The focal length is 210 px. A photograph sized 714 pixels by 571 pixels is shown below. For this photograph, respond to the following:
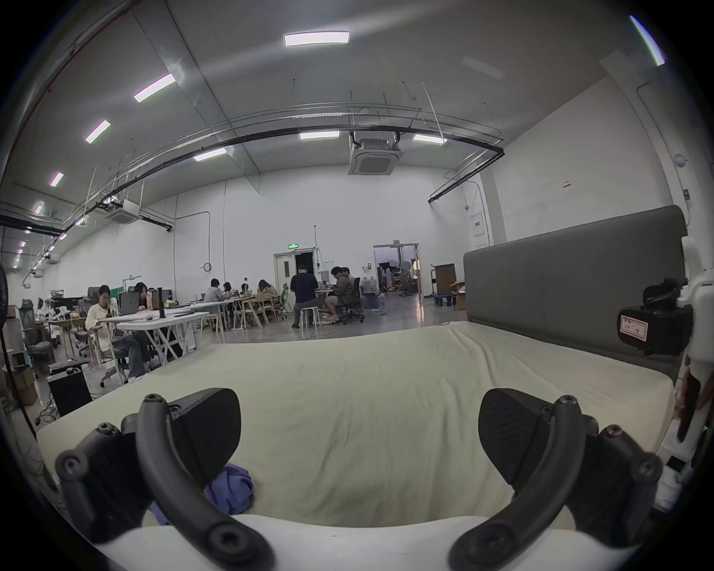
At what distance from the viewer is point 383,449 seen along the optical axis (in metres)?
0.369

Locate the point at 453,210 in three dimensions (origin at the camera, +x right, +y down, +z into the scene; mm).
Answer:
(3963, -3131, 7856)

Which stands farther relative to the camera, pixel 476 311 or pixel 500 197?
pixel 500 197

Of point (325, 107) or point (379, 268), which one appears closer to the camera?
point (325, 107)

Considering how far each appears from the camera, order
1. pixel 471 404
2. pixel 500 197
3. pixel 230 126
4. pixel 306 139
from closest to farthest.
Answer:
pixel 471 404 → pixel 230 126 → pixel 306 139 → pixel 500 197

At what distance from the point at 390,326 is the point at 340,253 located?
13.482ft

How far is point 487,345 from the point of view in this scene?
2.879 ft

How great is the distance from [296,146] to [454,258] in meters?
7.079

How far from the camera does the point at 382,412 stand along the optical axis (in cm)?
51.9

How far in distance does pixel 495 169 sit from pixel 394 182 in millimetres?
4180

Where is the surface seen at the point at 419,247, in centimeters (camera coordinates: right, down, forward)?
(234.7, -144.7, 768.6)

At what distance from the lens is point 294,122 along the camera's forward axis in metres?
4.384

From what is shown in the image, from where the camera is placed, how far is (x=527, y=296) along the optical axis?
86.7 cm

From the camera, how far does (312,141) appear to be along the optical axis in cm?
554.3

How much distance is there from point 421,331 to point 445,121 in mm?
6253

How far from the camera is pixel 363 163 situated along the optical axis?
12.962ft

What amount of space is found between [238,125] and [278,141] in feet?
5.198

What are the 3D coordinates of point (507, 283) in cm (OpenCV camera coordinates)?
(85.8, -1.7, 102.1)

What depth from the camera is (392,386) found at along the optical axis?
67.3 centimetres

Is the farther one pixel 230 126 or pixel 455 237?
pixel 455 237

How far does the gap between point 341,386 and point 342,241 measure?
22.621 ft

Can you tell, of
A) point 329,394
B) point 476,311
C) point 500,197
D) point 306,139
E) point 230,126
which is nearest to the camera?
point 329,394

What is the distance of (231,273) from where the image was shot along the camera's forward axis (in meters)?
6.715
